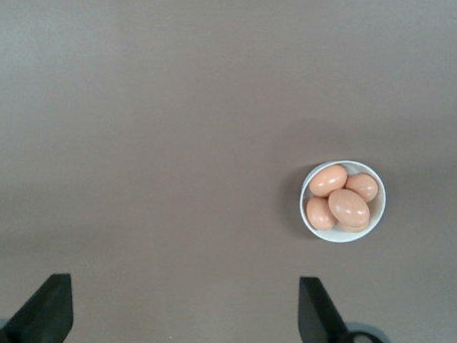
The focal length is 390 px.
Q1. How far is the bowl located at (304, 208) from my fingertips? Reply in plain English.
A1. Straight-line range from the fingertips to the bowl located at (304, 208): 423 mm.

